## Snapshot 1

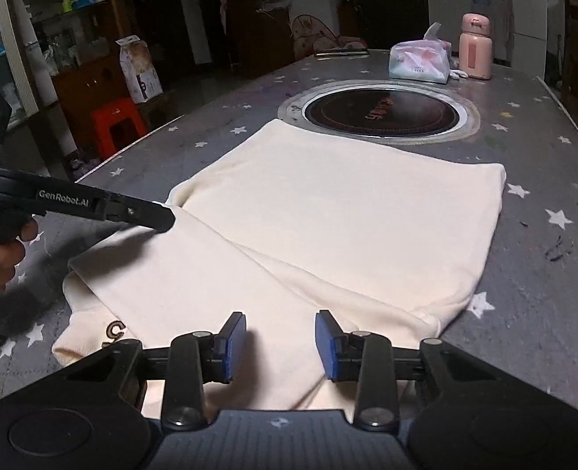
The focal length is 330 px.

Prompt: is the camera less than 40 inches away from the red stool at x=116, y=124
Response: Nope.

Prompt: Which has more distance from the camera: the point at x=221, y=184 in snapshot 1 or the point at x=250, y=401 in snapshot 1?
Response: The point at x=221, y=184 in snapshot 1.

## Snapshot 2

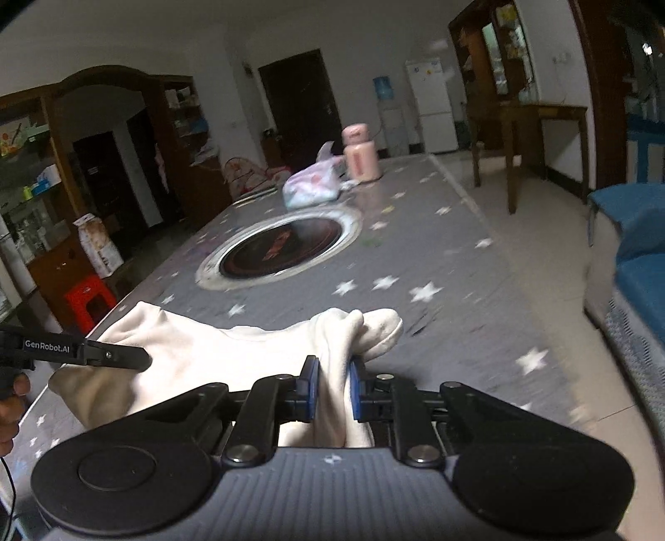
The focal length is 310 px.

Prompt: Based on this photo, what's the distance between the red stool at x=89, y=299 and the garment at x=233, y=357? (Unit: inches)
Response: 80.9 inches.

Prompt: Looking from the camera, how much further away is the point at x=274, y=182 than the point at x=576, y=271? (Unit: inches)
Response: 82.3 inches.

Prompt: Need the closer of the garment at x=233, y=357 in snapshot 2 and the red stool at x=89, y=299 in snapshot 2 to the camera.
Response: The garment.

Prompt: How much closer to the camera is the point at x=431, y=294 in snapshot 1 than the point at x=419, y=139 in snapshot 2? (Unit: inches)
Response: 153.8 inches.

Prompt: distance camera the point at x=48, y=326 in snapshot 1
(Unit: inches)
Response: 8.0 inches.

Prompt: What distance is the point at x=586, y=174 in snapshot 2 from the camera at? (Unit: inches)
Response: 64.2 inches.

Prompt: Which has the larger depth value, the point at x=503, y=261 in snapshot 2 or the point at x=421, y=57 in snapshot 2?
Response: The point at x=421, y=57 in snapshot 2.

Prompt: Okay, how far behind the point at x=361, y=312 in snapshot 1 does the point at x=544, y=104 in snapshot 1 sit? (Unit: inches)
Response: 11.7 inches.

